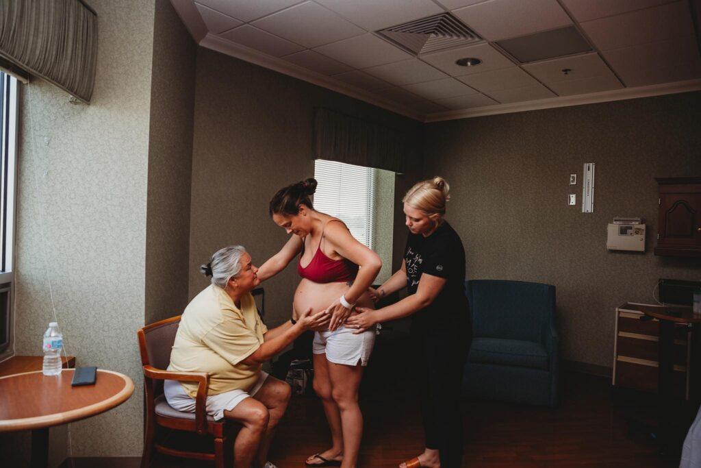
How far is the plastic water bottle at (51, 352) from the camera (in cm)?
205.3
